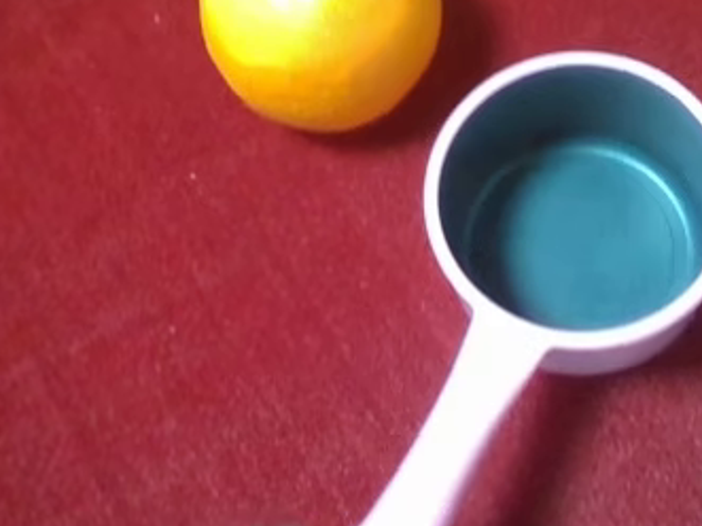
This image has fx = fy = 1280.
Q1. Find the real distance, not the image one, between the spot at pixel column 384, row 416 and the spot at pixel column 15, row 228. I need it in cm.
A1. 13.6 centimetres

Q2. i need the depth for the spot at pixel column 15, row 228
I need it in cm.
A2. 41.9 centimetres

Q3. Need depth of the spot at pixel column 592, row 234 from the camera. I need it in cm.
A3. 38.8 centimetres

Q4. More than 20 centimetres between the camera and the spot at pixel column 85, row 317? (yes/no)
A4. yes

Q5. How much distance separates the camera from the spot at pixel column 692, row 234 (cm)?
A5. 37.5 centimetres

